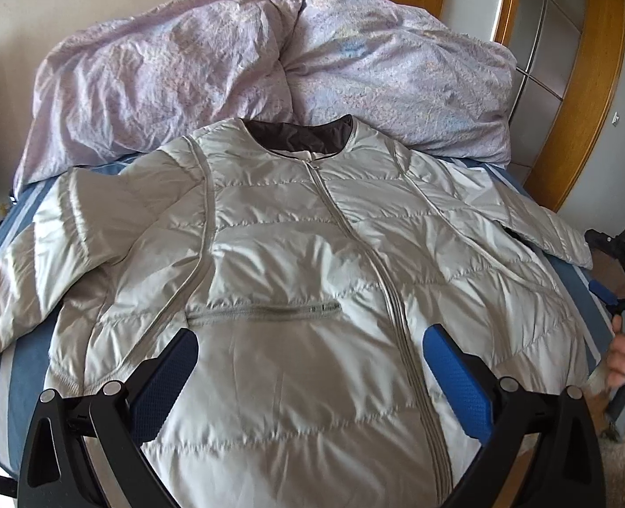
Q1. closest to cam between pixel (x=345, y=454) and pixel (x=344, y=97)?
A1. Pixel (x=345, y=454).

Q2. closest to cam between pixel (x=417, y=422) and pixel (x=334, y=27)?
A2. Pixel (x=417, y=422).

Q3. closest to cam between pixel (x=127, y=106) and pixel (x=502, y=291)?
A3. Pixel (x=502, y=291).

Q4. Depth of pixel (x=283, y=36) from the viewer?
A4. Approximately 39.0 cm.

